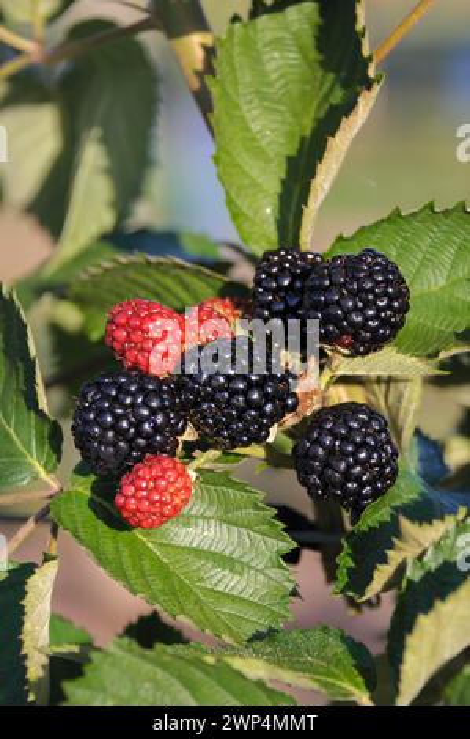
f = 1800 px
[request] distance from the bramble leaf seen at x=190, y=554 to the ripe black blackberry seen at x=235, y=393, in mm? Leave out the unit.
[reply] 35
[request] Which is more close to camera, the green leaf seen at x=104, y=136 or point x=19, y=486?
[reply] point x=19, y=486
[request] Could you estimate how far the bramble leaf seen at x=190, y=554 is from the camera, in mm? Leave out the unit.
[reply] 352
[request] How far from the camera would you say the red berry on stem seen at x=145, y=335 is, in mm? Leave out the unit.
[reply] 349
